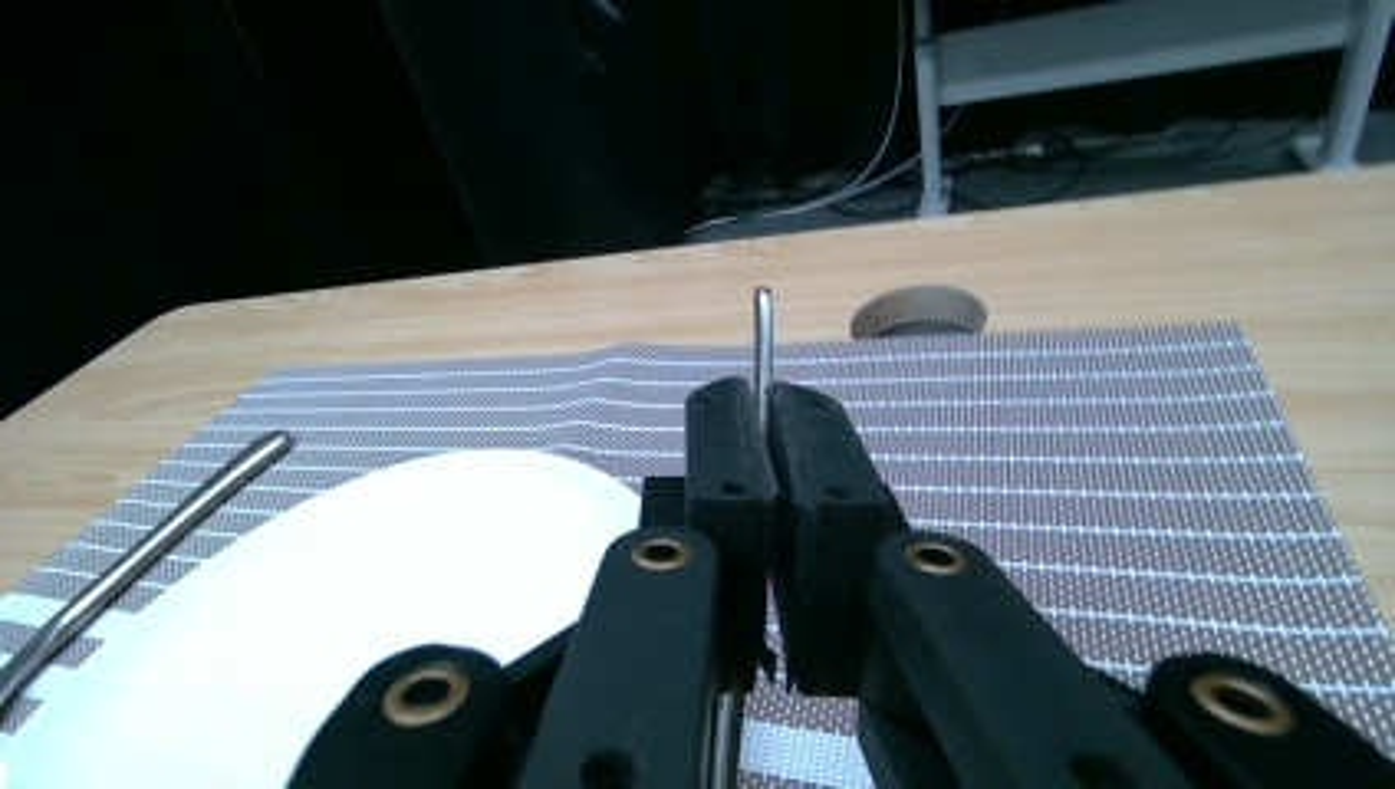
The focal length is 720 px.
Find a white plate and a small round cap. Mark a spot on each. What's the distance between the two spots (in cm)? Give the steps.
White plate: at (333, 593), depth ≈ 23.0 cm
Small round cap: at (922, 313), depth ≈ 27.3 cm
Offset in the image plane ≈ 22.5 cm
Depth offset = 27.3 - 23.0 = 4.3 cm
Straight-line distance = √(offset in the image plane² + depth offset²) = √(22.5² + 4.3²) = 22.9 cm
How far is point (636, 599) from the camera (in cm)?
6.3
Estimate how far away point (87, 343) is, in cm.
108.9
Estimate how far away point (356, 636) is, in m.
0.214
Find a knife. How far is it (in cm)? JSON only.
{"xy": [169, 530], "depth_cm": 28.7}
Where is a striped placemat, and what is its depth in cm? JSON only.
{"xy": [1057, 445], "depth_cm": 20.5}
